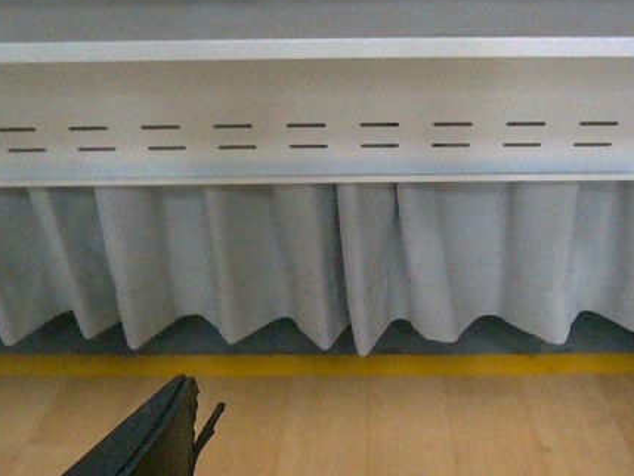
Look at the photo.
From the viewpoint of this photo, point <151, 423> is 8.6 centimetres away.
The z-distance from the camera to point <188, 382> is 9.7 centimetres.
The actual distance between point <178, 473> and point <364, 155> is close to 66.0 centimetres.
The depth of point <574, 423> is 80.6 centimetres.
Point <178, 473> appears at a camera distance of 9.1 centimetres.
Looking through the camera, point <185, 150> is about 74.8 centimetres away.
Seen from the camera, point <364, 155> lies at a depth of 73.1 centimetres.
